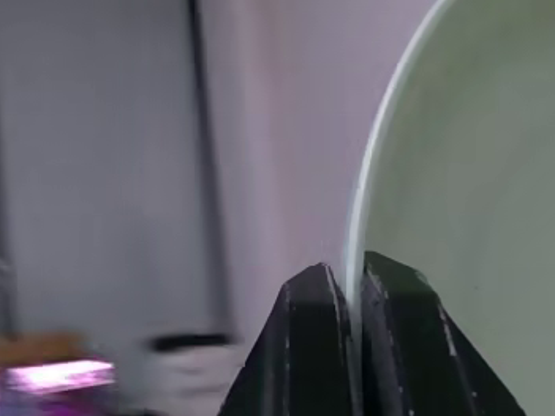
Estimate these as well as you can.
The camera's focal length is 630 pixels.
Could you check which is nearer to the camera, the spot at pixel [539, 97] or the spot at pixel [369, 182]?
The spot at pixel [369, 182] is nearer.
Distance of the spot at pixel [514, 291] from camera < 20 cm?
yes
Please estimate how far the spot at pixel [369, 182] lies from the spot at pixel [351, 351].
Close to 2.6 cm.
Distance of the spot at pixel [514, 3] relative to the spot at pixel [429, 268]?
I'd say 5.4 cm.
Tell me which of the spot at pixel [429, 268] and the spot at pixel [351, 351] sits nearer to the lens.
The closer one is the spot at pixel [351, 351].
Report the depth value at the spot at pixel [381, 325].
Close to 7.4 cm.
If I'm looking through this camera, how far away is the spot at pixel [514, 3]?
Roughly 12.0 cm.
